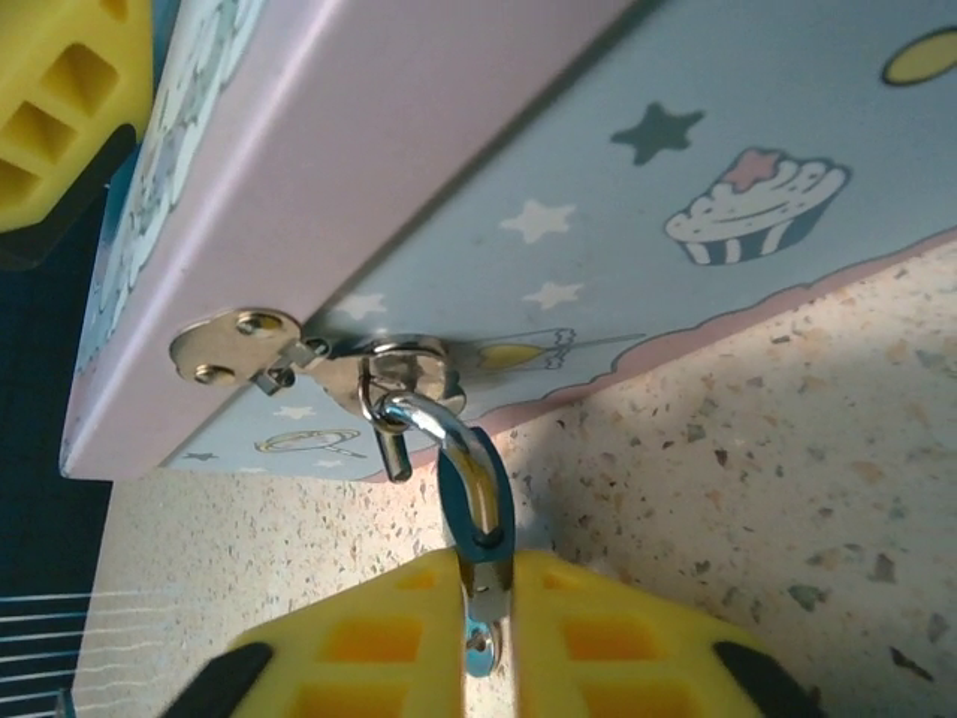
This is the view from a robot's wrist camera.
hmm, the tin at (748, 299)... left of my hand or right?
I'm going with right.
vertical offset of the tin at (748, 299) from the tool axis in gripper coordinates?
Go 0.045 metres up.
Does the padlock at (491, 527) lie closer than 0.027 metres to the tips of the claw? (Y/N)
Y.
